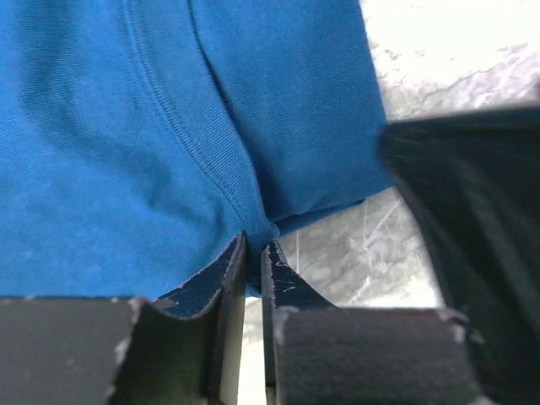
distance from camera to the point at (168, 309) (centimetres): 7
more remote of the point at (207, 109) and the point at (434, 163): point at (207, 109)
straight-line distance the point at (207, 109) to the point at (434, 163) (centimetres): 9
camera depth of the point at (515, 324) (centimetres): 7
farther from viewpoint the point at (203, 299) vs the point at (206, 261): point at (206, 261)
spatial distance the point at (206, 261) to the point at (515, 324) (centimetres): 12
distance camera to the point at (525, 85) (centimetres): 16
